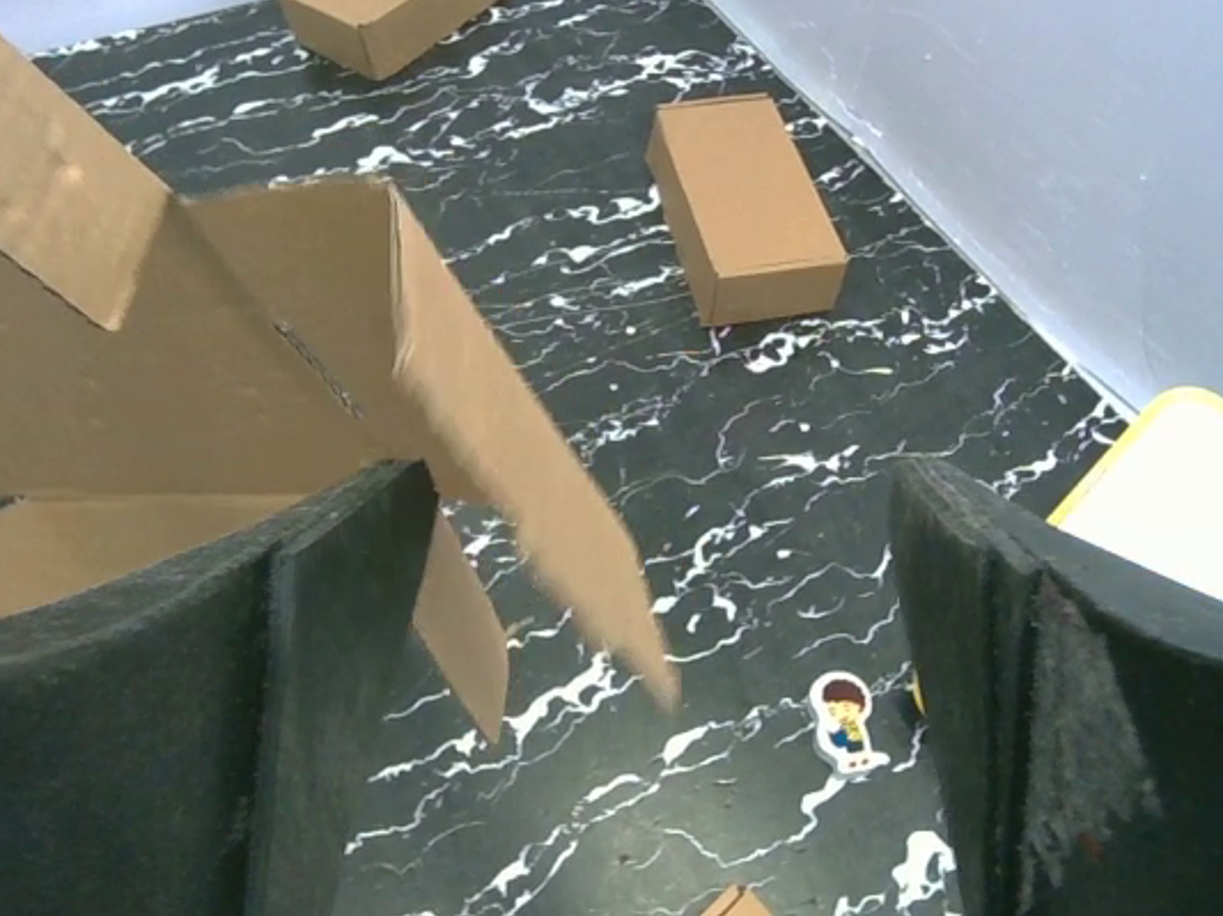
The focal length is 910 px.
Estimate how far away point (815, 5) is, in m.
0.76
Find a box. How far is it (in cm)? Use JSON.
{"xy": [375, 5], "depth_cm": 73.7}
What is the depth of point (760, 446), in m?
0.57
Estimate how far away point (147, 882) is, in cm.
7.3
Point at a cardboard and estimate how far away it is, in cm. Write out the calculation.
Position in the image: (762, 258)
Opposite edges: (673, 232), (813, 187)
Size in the image = √((813 − 673)² + (232 − 187)²) = 147 px
Actual size ≈ 10.4 cm
Distance = focal length × actual size ÷ size in the image = 910 × 10.4 ÷ 147 = 64.4 cm
